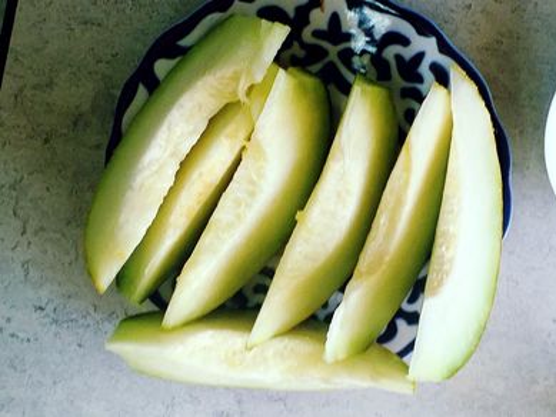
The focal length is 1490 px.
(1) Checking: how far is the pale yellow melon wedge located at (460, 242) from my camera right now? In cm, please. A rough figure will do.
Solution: 79 cm
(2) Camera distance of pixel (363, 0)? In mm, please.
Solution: 828 mm
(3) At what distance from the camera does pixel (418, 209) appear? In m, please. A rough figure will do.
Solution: 0.81 m
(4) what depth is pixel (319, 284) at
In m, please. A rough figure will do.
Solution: 0.84 m
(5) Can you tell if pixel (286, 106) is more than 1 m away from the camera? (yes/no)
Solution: no
